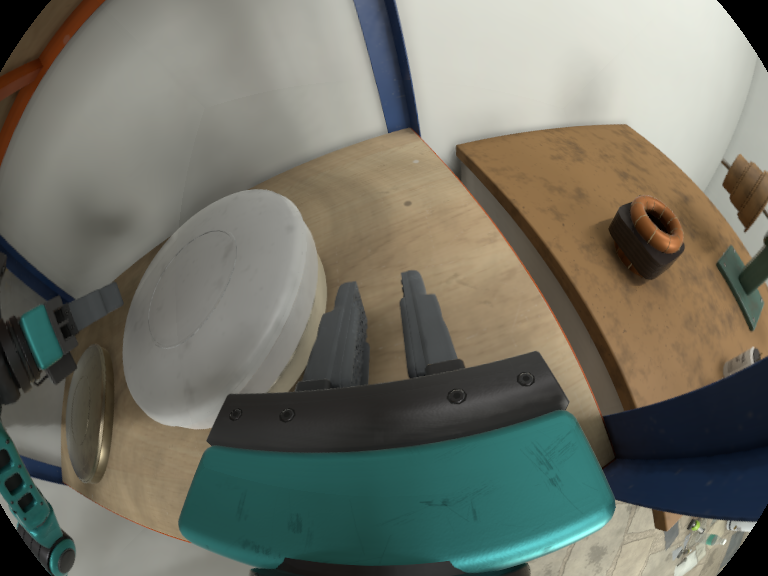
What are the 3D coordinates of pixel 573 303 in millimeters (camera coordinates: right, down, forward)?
(204, 17, 236)

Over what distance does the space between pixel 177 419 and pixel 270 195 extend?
0.630 ft

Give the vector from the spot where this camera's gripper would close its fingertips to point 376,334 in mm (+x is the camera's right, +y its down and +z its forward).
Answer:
(-5, 28, 36)

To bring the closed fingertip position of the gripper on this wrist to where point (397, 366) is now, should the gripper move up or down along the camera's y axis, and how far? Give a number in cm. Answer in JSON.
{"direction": "down", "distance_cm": 4.8}

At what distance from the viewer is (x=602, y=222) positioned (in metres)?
0.255

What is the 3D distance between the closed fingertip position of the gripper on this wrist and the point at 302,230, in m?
0.079

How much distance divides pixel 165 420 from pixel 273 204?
0.614ft

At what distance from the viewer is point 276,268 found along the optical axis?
16.1 centimetres

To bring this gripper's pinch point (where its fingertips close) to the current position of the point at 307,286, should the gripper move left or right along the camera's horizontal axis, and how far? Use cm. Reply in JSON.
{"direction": "left", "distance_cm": 5.0}

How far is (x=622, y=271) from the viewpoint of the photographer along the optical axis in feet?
0.713

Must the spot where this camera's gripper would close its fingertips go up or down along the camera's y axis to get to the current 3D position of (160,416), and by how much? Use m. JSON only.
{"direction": "down", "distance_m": 0.083}

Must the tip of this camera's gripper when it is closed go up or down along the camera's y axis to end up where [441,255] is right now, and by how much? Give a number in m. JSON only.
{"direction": "up", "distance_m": 0.032}

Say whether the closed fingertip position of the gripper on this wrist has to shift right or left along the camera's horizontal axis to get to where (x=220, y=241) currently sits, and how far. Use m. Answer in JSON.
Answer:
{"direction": "left", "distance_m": 0.139}

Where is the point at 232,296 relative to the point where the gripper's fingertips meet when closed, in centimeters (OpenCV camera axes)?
(-10.1, 0.0, 0.4)

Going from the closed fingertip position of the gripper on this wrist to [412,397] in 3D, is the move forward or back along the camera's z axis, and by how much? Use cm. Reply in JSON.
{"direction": "back", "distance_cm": 9.4}

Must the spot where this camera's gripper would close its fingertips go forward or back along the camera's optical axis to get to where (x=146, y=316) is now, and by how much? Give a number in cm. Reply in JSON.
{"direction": "forward", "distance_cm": 2.0}

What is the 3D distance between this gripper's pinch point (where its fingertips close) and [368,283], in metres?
0.062

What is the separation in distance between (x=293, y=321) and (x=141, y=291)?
203 mm

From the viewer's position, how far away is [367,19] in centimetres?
19.9

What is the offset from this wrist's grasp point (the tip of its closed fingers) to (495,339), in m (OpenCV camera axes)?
(0.077, 0.030, 0.015)
